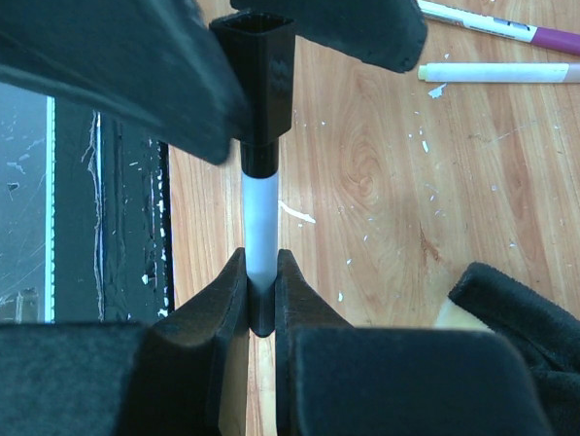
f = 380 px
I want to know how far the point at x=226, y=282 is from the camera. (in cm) 10.5
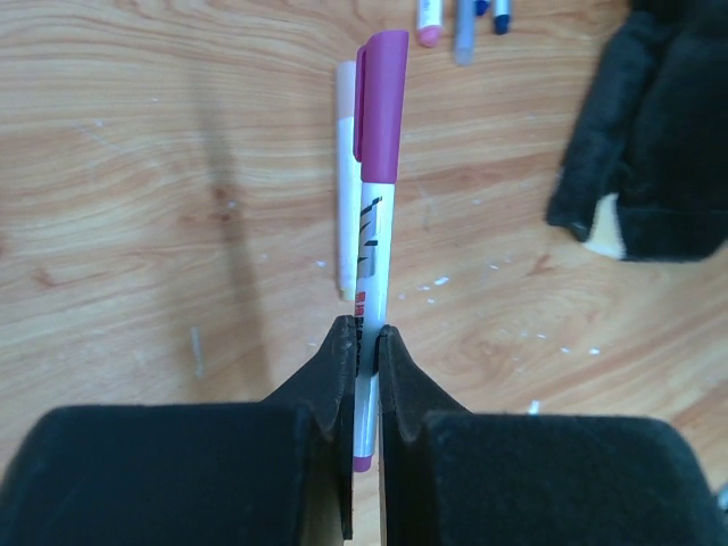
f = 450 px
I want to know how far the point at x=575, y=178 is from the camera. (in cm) 27.7
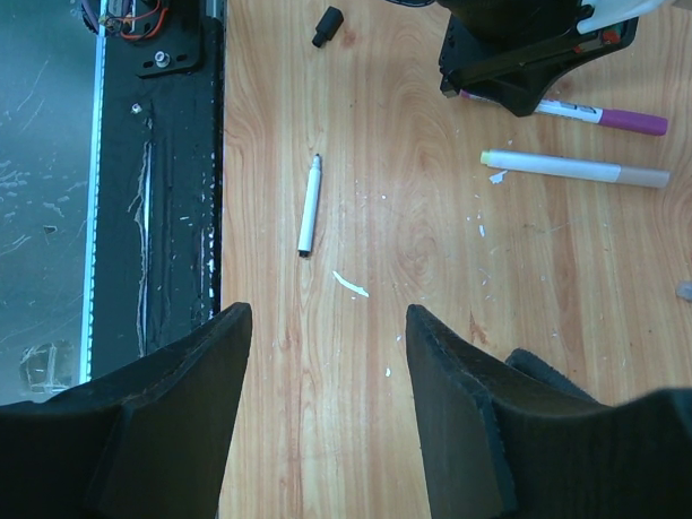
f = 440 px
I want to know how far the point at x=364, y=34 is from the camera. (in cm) 36.9
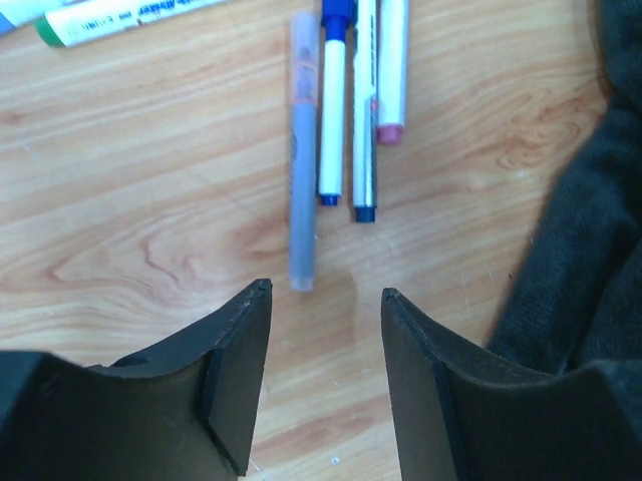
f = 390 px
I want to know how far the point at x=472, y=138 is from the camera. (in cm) 18.6
